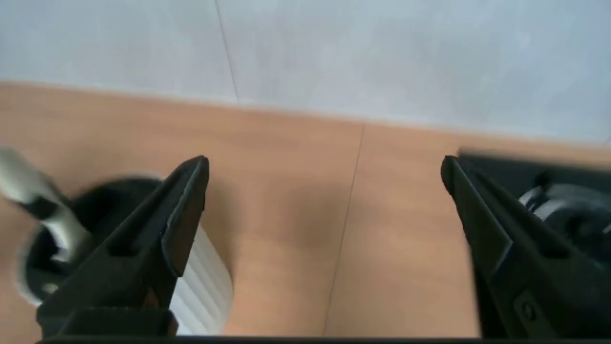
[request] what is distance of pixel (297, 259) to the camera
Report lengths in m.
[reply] 0.488 meters.
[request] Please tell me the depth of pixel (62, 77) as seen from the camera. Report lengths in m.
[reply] 0.863 meters.
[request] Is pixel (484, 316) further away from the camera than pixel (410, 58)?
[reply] No.
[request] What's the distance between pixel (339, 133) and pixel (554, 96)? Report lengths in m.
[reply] 0.416 meters.
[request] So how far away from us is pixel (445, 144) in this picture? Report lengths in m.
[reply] 0.657 meters.
